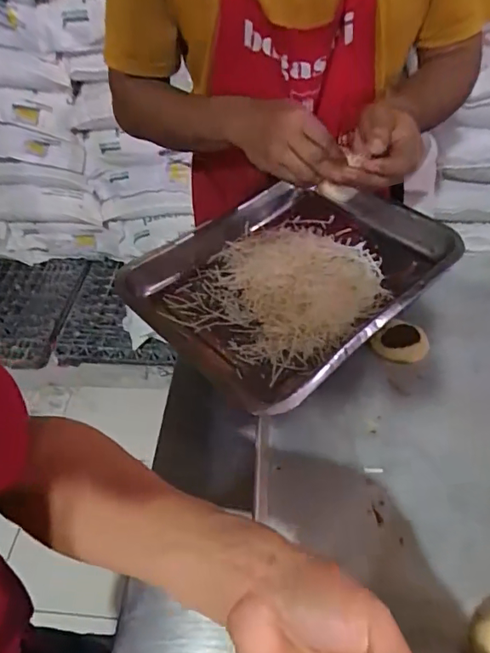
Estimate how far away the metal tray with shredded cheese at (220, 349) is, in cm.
57.5
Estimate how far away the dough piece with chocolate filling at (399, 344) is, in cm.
54.1
